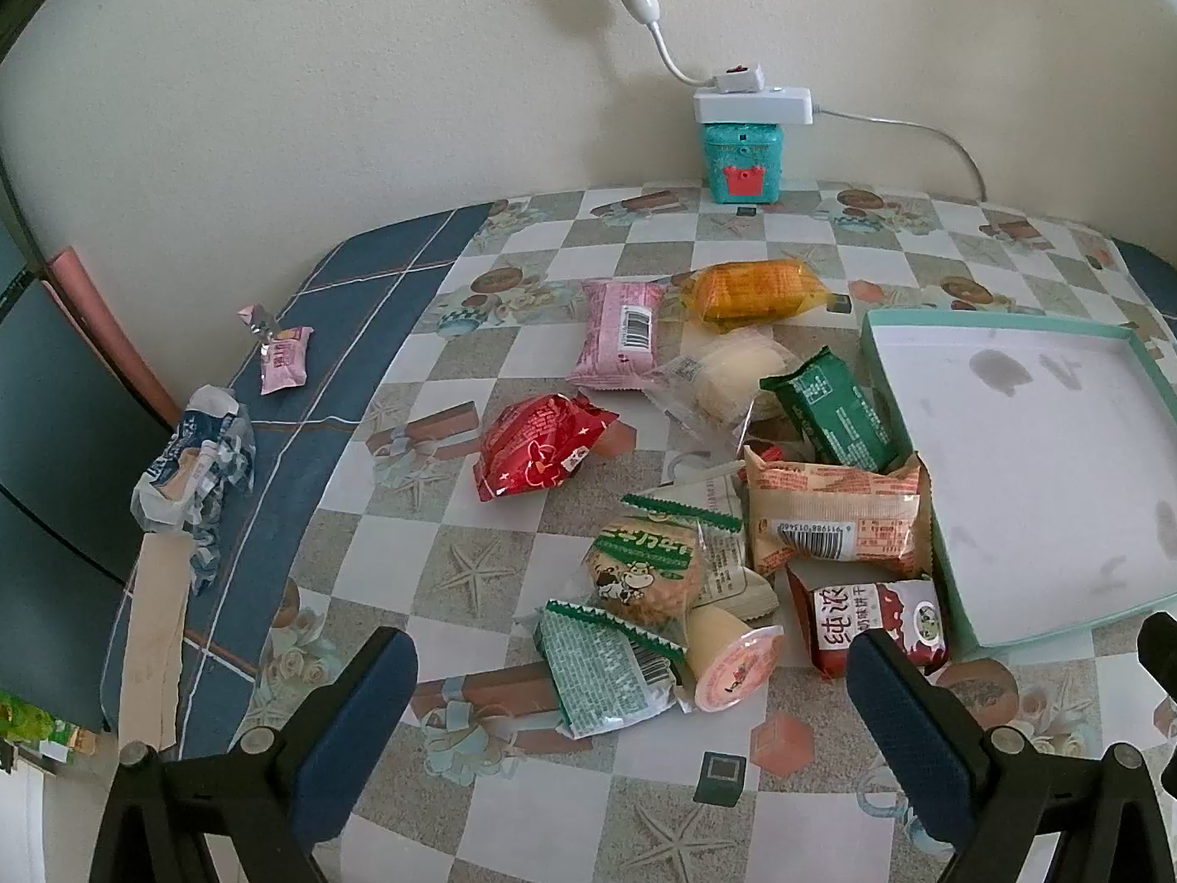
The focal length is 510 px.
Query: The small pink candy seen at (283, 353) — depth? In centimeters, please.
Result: Maybe 40 cm.
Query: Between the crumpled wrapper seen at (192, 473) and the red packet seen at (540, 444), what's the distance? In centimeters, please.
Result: Approximately 35 cm.
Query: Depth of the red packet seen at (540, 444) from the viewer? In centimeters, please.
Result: About 28 cm from the camera.
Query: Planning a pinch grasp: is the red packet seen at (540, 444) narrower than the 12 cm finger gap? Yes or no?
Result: Yes.
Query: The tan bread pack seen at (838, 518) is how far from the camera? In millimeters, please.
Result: The depth is 216 mm.
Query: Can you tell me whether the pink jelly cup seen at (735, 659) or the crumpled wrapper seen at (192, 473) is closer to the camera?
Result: Pretty sure it's the pink jelly cup.
